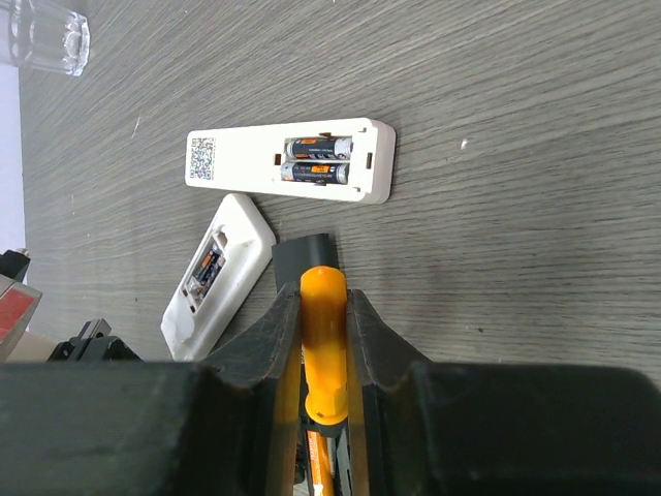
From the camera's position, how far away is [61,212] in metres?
0.508

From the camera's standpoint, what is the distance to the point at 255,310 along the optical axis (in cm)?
25.0

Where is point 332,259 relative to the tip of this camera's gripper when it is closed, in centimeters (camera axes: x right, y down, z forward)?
(0.3, -1.2, 5.2)

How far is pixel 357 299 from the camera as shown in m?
0.127

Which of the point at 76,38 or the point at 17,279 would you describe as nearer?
the point at 17,279

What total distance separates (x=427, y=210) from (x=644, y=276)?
78mm

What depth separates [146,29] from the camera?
1.117ft

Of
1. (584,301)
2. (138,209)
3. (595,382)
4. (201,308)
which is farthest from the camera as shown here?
(138,209)

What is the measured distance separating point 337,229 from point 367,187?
0.041 m

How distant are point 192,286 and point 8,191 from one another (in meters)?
0.611

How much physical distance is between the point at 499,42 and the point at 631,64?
44mm

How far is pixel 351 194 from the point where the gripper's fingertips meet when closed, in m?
0.048

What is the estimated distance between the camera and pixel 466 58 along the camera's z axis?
15.9cm

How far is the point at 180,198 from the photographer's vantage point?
0.309 m

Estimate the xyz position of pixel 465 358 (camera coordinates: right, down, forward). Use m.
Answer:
(0.054, 0.044, 0.162)

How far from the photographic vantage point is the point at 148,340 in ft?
1.151

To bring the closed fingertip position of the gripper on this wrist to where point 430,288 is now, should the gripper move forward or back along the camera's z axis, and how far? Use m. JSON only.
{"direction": "forward", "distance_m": 0.022}

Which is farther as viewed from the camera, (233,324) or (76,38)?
(76,38)

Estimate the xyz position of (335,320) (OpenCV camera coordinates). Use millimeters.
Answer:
(1, 24, 132)

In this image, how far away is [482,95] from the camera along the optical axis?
15.5 centimetres

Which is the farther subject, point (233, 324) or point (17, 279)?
point (233, 324)

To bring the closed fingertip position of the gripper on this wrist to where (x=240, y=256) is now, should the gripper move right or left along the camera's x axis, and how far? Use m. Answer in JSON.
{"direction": "left", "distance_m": 0.049}

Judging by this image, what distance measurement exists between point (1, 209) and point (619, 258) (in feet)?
2.709

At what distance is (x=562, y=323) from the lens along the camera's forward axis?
139 millimetres

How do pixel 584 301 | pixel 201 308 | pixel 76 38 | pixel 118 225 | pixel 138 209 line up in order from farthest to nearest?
pixel 76 38, pixel 118 225, pixel 138 209, pixel 201 308, pixel 584 301

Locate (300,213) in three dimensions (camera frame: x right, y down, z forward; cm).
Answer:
(-1.8, -1.9, 22.2)

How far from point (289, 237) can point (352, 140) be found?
7.6cm
